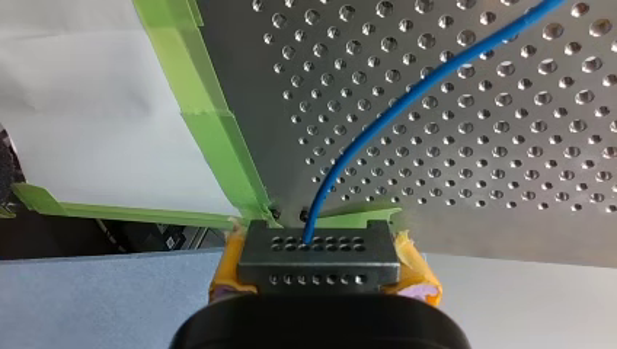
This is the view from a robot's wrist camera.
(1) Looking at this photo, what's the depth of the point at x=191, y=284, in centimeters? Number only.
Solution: 46.6
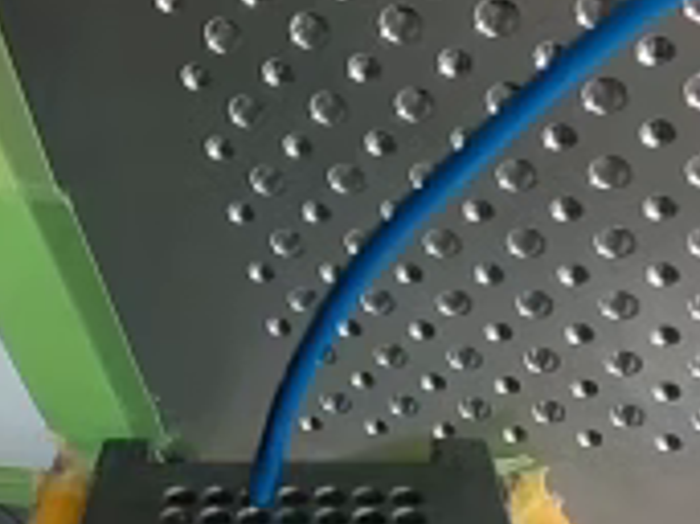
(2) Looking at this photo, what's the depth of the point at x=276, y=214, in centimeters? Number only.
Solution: 30.9
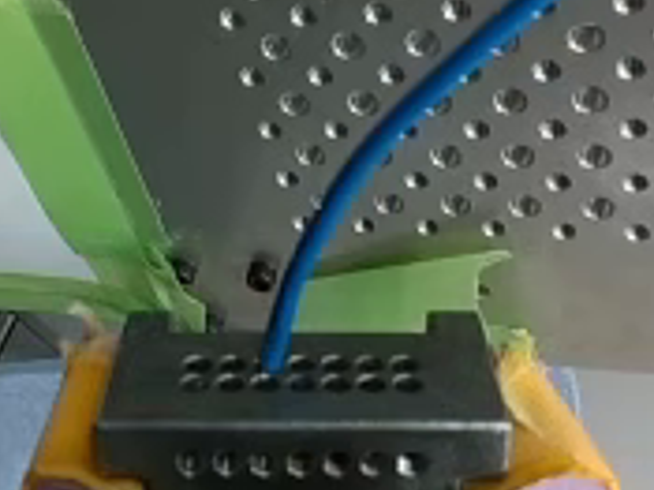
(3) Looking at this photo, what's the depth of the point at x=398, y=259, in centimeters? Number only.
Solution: 35.9
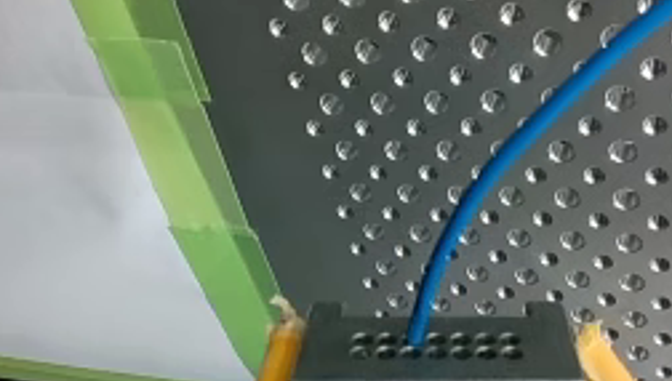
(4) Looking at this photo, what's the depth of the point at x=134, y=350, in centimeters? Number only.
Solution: 46.6
